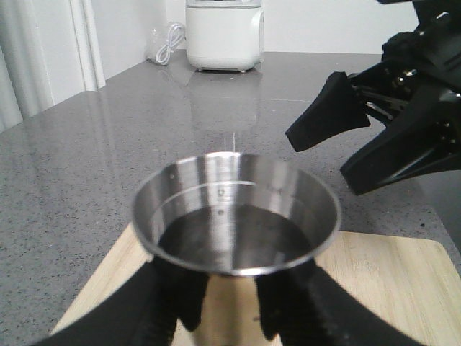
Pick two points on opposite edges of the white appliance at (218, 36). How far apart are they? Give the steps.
Actual size ≈ 20.5 cm
Edges: (186, 36), (262, 36)
Size in pixels = 262 - 186 = 76 px
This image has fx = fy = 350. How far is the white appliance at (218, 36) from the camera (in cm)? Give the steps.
Distance from the camera = focal length · actual size / size in pixels = 350 · 20.5 / 76 = 94.4 cm
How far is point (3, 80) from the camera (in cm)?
59.6
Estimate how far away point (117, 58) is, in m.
0.942
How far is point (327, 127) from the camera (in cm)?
30.2
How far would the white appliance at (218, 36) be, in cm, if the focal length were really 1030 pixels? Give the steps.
Distance from the camera = focal length · actual size / size in pixels = 1030 · 20.5 / 76 = 277.8 cm
